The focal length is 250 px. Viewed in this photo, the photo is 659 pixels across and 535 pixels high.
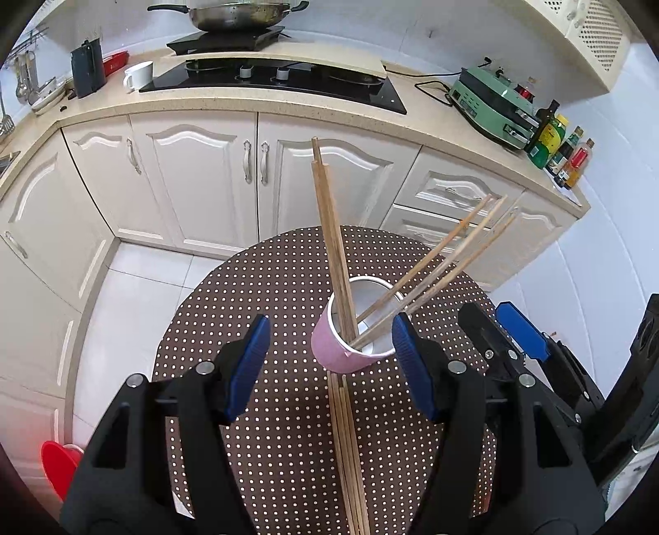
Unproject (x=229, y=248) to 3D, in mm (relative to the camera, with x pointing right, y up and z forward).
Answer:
(-404, 25, 960)

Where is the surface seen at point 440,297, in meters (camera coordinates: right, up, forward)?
(0.172, -0.068, 0.370)

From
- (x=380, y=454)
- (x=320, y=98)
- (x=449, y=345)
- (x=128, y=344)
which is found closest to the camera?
(x=380, y=454)

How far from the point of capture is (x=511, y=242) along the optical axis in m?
0.825

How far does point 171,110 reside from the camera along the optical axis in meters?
0.461

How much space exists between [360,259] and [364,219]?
0.420 meters

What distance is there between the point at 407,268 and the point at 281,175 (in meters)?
0.436

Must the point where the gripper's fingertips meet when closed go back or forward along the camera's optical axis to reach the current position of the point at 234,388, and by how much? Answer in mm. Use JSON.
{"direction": "back", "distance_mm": 58}

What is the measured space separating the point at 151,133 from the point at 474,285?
0.846 metres

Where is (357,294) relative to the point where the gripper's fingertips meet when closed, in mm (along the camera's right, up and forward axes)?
(26, -4, 117)

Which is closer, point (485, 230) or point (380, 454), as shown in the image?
point (380, 454)

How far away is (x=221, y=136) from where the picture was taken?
54.5cm

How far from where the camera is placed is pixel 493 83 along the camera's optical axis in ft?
1.741

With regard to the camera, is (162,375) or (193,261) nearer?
(162,375)

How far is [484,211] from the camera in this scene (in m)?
0.710

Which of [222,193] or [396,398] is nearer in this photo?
[396,398]

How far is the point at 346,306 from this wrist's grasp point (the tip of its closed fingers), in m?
0.098

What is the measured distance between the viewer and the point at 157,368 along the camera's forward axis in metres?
0.232

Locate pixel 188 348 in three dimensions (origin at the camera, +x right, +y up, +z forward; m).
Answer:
(-0.172, -0.114, 0.257)

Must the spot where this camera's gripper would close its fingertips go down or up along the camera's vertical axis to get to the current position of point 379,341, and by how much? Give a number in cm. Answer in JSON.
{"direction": "down", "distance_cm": 5.5}

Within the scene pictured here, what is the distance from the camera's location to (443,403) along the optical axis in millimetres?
65

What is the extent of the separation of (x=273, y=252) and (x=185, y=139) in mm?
463

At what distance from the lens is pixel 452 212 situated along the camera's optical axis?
72.9 centimetres

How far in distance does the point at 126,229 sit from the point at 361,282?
3.805 ft

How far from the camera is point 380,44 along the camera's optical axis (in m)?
0.731

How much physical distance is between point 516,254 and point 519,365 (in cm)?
106.6

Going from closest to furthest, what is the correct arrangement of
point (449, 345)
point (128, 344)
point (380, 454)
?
point (380, 454) < point (449, 345) < point (128, 344)
